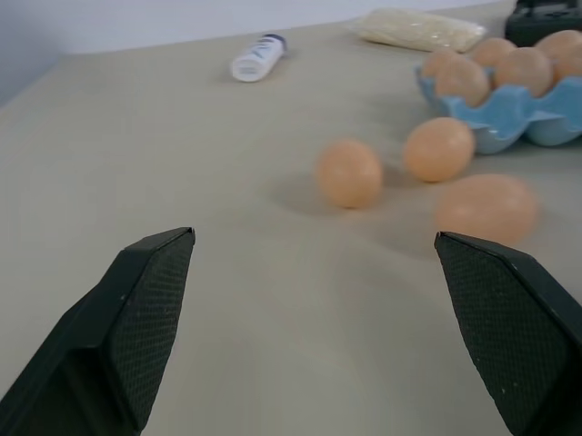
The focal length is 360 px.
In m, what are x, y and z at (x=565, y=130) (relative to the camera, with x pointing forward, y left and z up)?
(0.238, -0.187, 0.061)

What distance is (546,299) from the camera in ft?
0.206

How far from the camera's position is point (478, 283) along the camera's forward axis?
0.081 meters

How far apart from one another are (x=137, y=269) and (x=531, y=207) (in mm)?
174

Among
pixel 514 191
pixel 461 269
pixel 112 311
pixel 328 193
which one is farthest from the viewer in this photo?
pixel 328 193

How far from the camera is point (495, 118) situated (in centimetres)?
25.3

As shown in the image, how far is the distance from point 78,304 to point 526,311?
82 millimetres

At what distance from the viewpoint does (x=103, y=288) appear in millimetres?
65

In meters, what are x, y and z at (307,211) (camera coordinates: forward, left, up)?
(0.222, -0.011, 0.005)

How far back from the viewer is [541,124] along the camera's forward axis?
9.44 inches

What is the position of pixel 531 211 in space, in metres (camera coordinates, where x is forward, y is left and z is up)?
(0.166, -0.114, 0.004)

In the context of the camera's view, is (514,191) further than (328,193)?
No

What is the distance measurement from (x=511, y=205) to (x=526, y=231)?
17mm

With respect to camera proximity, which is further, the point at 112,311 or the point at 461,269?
the point at 461,269

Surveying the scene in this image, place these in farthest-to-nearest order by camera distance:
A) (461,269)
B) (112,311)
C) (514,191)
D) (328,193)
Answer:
(328,193) > (514,191) > (461,269) > (112,311)

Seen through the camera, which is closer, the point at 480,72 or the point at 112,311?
the point at 112,311

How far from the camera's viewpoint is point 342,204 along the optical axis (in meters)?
0.215

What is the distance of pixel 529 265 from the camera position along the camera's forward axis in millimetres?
71

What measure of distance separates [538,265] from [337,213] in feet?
0.485

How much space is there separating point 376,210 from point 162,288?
0.527 ft

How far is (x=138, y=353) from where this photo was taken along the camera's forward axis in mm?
66

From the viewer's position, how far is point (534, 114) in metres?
0.244

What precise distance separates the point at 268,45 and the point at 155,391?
464mm
